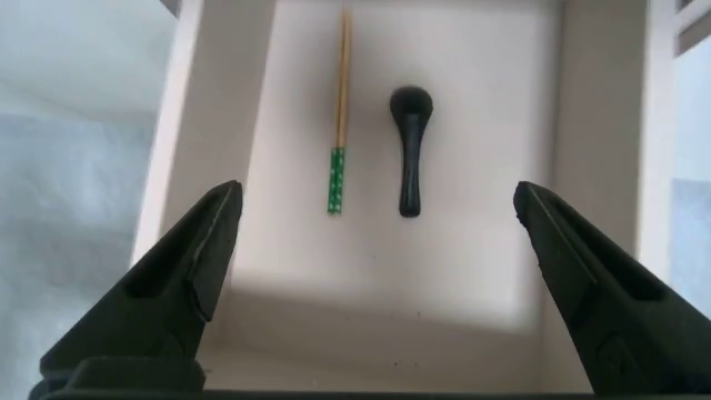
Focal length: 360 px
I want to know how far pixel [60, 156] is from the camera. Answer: 86.8 cm
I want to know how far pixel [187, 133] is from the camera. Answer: 30.5 cm
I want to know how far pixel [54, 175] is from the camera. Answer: 86.5 cm
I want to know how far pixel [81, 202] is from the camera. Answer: 84.6 cm
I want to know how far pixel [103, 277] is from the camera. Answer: 81.9 cm
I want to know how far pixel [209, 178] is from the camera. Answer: 34.6 cm
